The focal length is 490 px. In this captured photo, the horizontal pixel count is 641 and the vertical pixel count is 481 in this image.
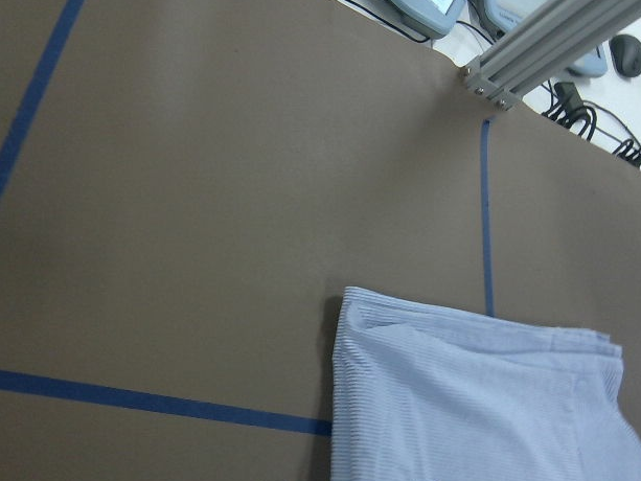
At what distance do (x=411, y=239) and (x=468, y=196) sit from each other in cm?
9.9

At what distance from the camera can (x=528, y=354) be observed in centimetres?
44.9

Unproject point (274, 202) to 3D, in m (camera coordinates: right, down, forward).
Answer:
(-0.036, -0.030, 0.378)

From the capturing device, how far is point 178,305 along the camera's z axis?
1.040 feet

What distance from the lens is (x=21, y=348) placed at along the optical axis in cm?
26.8

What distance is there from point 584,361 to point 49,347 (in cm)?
46.6

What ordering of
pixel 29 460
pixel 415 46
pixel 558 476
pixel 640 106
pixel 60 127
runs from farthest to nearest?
1. pixel 640 106
2. pixel 415 46
3. pixel 558 476
4. pixel 60 127
5. pixel 29 460

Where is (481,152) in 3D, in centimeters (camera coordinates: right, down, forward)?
(17.1, -9.4, 52.1)

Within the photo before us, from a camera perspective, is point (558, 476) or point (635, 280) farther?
point (635, 280)

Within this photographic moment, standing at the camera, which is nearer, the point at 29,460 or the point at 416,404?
the point at 29,460

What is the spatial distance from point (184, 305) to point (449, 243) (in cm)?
25.0

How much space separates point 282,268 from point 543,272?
29.4 cm

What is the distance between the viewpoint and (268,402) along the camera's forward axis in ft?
1.063

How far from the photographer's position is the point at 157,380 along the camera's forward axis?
0.970 feet

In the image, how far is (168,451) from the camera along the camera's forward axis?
0.938 ft

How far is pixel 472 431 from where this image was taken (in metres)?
0.391

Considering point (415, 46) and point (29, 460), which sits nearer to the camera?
point (29, 460)

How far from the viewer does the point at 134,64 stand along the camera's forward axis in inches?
14.12

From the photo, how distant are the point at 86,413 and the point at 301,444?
5.38 inches

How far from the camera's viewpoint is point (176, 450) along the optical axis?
288 millimetres

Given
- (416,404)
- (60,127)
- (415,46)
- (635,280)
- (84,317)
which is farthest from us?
(635,280)

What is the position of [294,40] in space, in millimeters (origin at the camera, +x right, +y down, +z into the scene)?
(-24, -181, 443)

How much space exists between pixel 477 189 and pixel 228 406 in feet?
1.078
